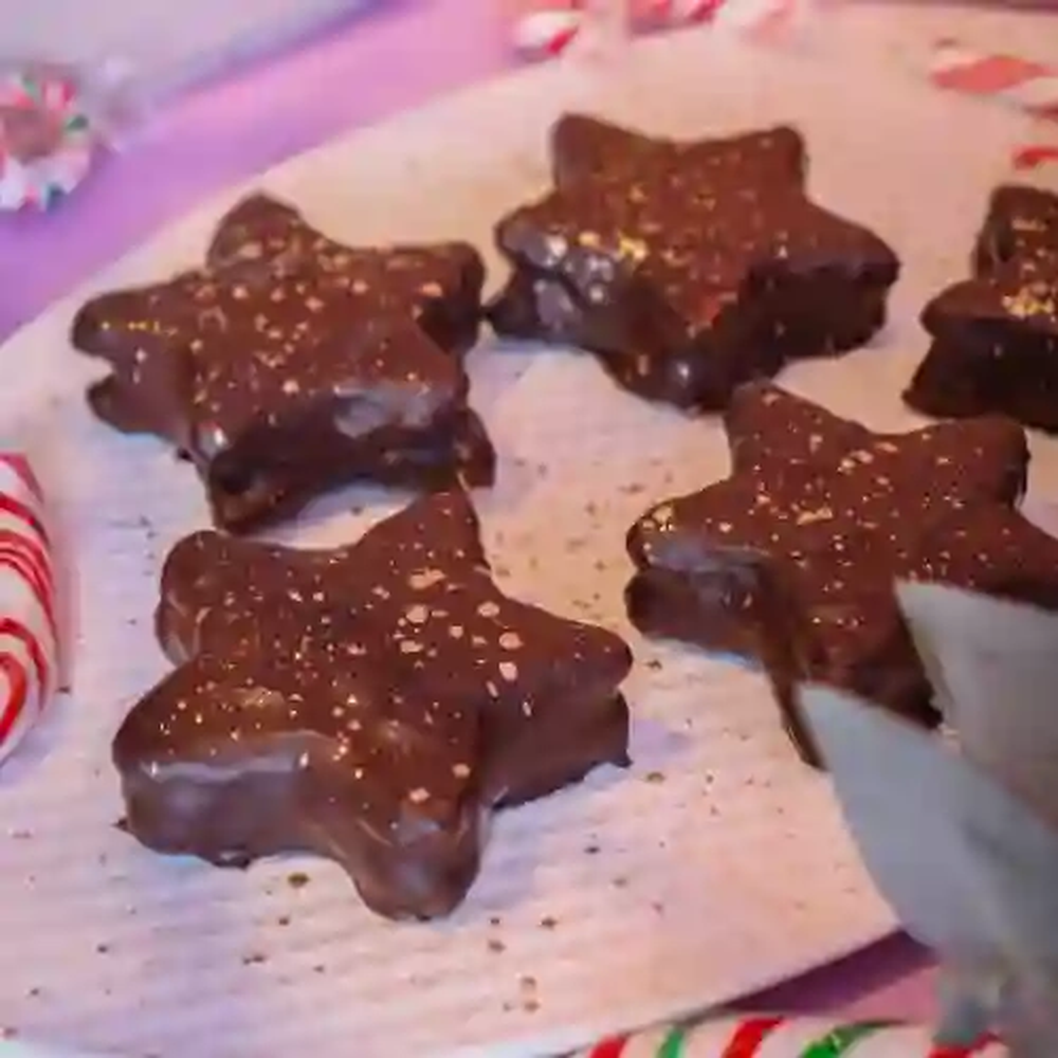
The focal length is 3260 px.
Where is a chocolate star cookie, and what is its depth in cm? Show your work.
Position in the image: (360, 705)
Endpoints: (119, 731), (623, 680)
Size in the image = sqrt((623 - 119)^2 + (731 - 680)^2) = 507 px
True size ≈ 6.0 cm
Distance = focal length * true size / size in the image = 3260 * 6.0 / 507 = 38.6 cm
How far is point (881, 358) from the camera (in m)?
0.463
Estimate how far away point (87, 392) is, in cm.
45.4
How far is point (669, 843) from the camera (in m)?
0.386
